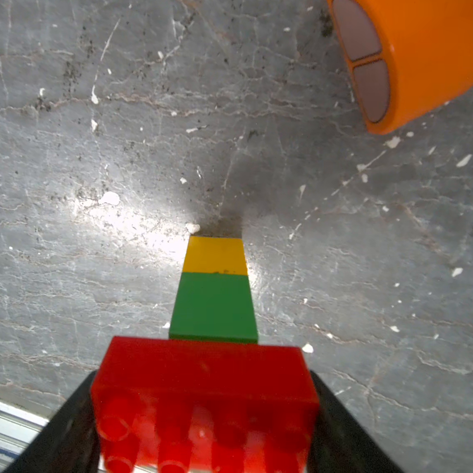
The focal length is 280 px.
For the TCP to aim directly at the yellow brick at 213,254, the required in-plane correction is 3 millimetres right and 10 millimetres up.
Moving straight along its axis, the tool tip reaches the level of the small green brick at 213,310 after 22 millimetres.
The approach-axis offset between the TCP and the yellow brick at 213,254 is 62 millimetres.
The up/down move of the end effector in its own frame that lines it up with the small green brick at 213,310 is 11 millimetres up.
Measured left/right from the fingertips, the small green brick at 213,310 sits 2 millimetres right.
